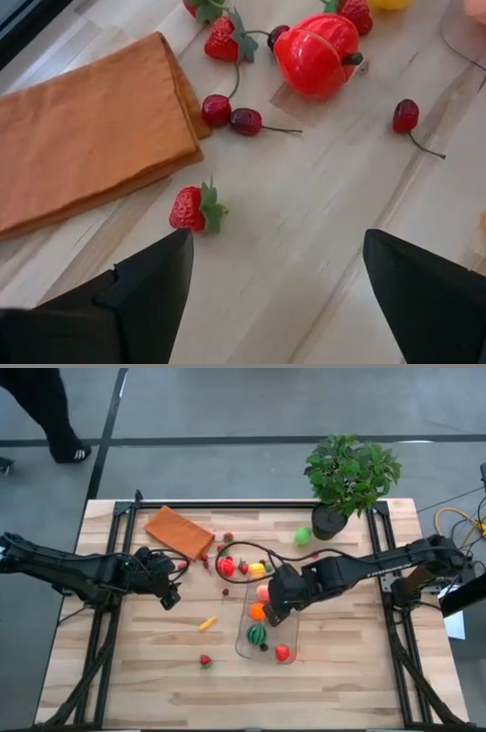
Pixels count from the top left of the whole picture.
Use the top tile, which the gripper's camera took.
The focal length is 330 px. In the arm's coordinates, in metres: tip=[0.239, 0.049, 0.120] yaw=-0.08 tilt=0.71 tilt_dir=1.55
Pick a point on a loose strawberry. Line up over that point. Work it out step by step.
Loose strawberry: pixel (192, 208)
Going straight down, the gripper lands at: (274, 277)
Gap right in the image ≈ -0.052 m
Gap up in the image ≈ 0.041 m
Image right, in the arm's axes = (cos(yaw), sin(yaw)) = (cos(-0.08), sin(-0.08)) = (0.997, -0.080)
Image up, in the arm's axes = (-sin(yaw), cos(yaw)) = (0.080, 0.997)
Move = gap right × image right + gap up × image up = -0.052 × (0.997, -0.080) + 0.041 × (0.080, 0.997) = (-0.049, 0.045) m
Target = tip + move = (0.239, 0.049) + (-0.049, 0.045) = (0.190, 0.094) m
Distance to move = √((-0.049)² + 0.045²) = 0.067 m
Lined up before moving (within 0.02 m)? 0.067 ≥ 0.02, so no
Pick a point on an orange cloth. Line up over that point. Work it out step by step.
Orange cloth: pixel (44, 141)
Going straight down, the gripper lands at: (274, 277)
Gap right in the image ≈ -0.184 m
Gap up in the image ≈ 0.106 m
Image right, in the arm's axes = (cos(yaw), sin(yaw)) = (cos(-0.08), sin(-0.08)) = (0.997, -0.080)
Image up, in the arm's axes = (-sin(yaw), cos(yaw)) = (0.080, 0.997)
Move = gap right × image right + gap up × image up = -0.184 × (0.997, -0.080) + 0.106 × (0.080, 0.997) = (-0.175, 0.120) m
Target = tip + move = (0.239, 0.049) + (-0.175, 0.120) = (0.064, 0.169) m
Distance to move = √((-0.175)² + 0.120²) = 0.212 m
Lined up before moving (within 0.02 m)? 0.212 ≥ 0.02, so no
